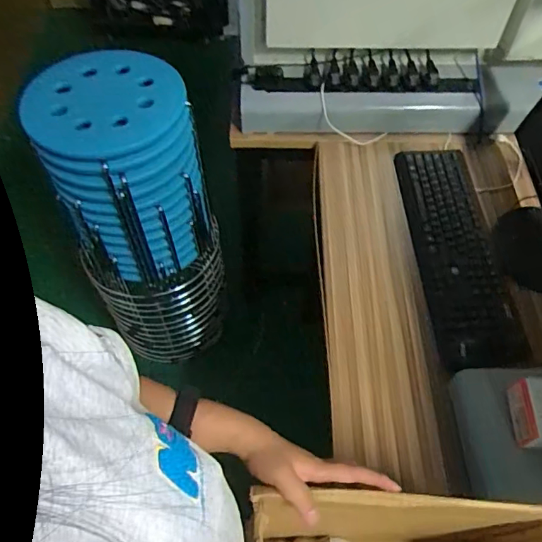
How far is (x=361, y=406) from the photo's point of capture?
83.5 cm

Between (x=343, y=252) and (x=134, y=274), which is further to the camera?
(x=134, y=274)

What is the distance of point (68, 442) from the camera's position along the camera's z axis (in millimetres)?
251

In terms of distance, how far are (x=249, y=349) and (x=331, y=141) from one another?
83.6 cm

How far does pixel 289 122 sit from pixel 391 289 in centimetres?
46.1

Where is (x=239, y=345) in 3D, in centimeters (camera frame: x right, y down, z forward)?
(-11.0, 25.8, 169.4)

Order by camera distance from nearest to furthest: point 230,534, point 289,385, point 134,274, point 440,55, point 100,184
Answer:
point 230,534, point 100,184, point 440,55, point 134,274, point 289,385

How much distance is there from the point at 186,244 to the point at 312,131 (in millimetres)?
429

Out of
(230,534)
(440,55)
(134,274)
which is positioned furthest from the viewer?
(134,274)

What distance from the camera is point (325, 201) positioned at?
1.113m

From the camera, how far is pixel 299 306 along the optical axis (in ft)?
5.402

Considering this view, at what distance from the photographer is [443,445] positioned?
751 millimetres

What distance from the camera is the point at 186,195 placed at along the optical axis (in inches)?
45.75

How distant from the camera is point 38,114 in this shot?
95.2cm

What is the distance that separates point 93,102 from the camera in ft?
3.302

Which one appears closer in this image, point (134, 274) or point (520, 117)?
point (520, 117)

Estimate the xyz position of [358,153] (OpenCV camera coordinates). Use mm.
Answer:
(192, -258, 1080)

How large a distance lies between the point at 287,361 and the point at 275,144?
808 millimetres

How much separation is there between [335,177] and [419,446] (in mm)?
595

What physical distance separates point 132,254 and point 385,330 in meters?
0.650

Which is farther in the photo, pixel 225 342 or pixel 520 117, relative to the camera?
pixel 225 342

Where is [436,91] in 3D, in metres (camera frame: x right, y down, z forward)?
(0.369, -0.401, 1.096)

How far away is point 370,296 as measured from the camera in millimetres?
959
